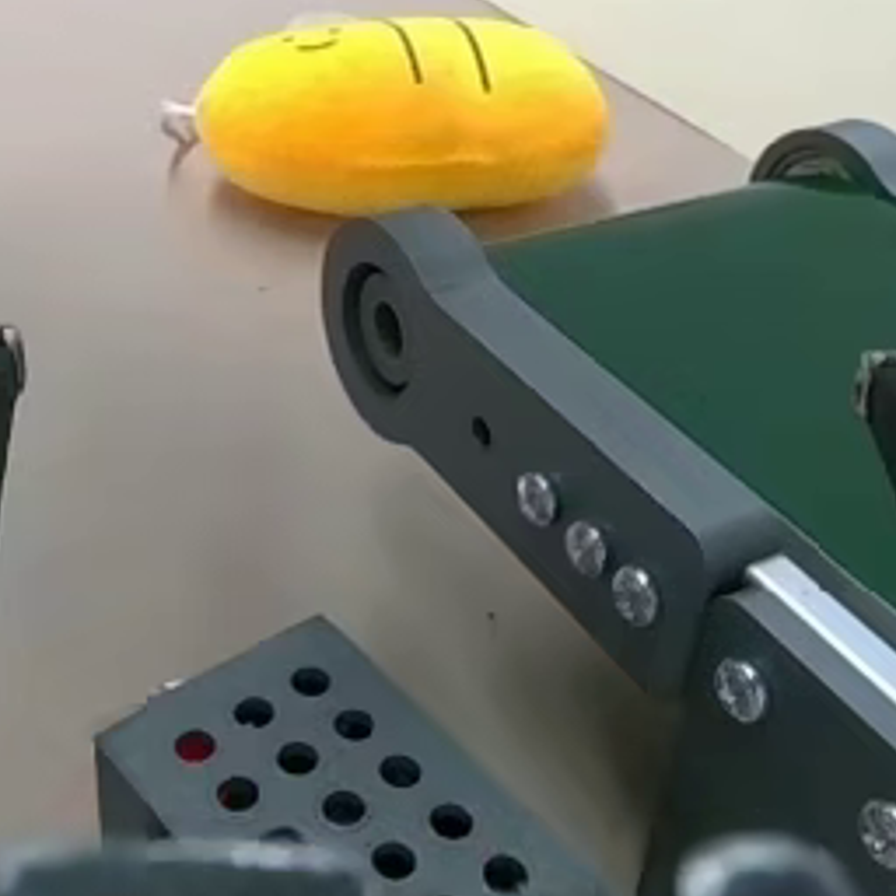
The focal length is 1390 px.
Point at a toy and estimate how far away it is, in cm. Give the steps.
Position in the image: (351, 117)
Edges: (187, 126), (603, 104)
Span in pixels = sqrt((603 - 187)**2 + (126 - 104)**2) = 417 px
Physical span ~ 11.0 cm
Depth = focal length * physical span / span in pixels = 1390 * 11.0 / 417 = 36.7 cm
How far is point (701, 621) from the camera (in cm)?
17.3
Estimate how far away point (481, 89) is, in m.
0.35
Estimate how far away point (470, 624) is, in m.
0.24
